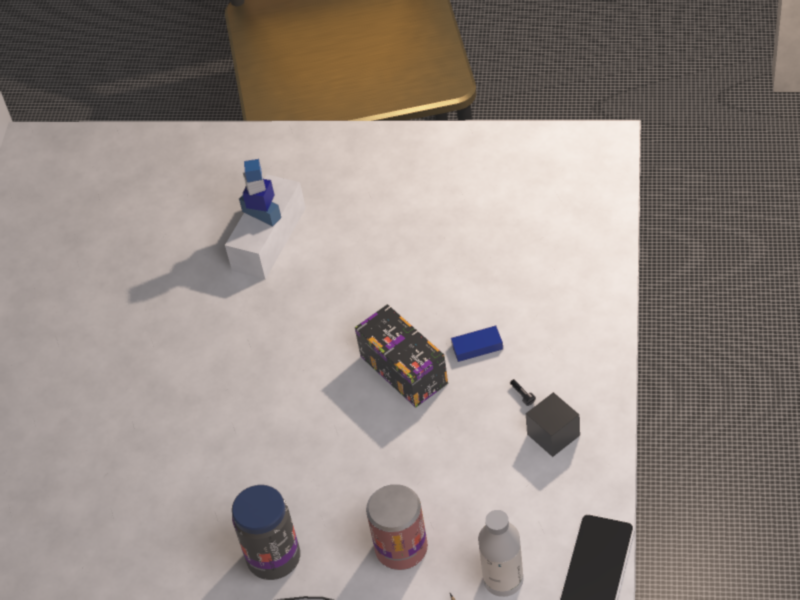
What's the distance from my viewpoint to pixel x=627, y=535?
A: 2.29 metres B: 1.16 metres
Answer:
A: 2.29 metres
Tell me how far into the scene the block at x=553, y=424 sits, measured from the camera.
A: 1.23 metres B: 2.36 metres
Answer:
B: 2.36 metres
Please determine how far apart the jar at x=265, y=532 and the block at x=553, y=424 are.
A: 0.44 metres B: 0.96 metres
Answer:
A: 0.44 metres
